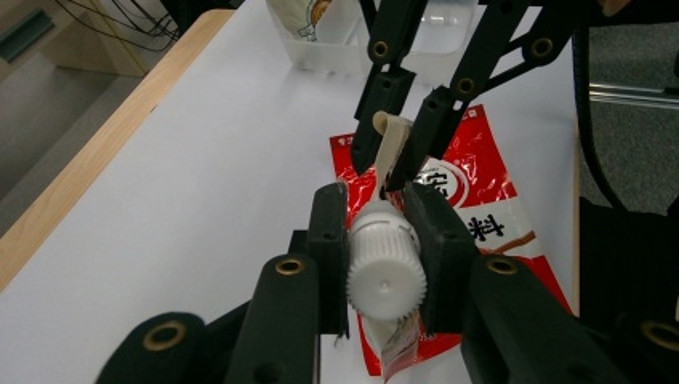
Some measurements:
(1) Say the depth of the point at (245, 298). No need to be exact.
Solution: 30 centimeters from the camera.
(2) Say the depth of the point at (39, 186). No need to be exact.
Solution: 128 centimeters from the camera.
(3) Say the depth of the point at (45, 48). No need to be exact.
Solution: 162 centimeters from the camera.
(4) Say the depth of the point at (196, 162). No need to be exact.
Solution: 40 centimeters from the camera.
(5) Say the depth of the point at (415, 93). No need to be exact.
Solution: 40 centimeters from the camera.
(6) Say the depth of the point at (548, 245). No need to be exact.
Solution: 28 centimeters from the camera.
